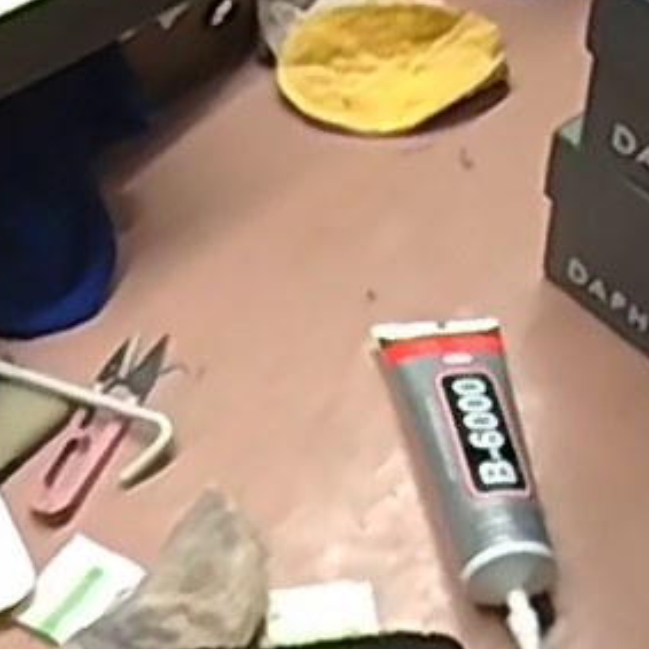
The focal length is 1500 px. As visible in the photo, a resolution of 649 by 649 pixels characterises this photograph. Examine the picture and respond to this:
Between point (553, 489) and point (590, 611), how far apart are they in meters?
0.06

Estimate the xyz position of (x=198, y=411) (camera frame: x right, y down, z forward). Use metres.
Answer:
(-0.055, 0.038, 0.668)

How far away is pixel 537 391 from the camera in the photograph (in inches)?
26.80

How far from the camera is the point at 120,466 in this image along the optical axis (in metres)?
0.65

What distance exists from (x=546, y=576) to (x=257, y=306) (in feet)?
0.63

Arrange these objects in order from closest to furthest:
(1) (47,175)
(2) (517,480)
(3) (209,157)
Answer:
(2) (517,480)
(1) (47,175)
(3) (209,157)

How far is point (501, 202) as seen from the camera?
74.6cm

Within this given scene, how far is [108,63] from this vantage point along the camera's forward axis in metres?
0.69

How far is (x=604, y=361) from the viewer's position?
2.278ft

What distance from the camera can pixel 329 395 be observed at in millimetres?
674

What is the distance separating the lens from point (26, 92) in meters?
0.65

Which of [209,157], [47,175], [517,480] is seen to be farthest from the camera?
[209,157]

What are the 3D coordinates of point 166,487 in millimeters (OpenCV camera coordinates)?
(-67, 69, 647)

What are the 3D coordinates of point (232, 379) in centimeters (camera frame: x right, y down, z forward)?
(-4.1, 2.4, 67.8)

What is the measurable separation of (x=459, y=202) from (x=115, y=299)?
0.583ft

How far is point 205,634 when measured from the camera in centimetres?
58.4

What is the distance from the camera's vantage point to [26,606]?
0.61 m

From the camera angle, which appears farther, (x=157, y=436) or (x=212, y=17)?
(x=212, y=17)

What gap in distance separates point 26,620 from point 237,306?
6.93 inches

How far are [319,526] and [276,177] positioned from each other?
19.9 centimetres

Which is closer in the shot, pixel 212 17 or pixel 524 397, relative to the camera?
pixel 524 397

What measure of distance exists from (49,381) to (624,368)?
10.24 inches

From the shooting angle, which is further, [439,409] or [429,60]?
[429,60]
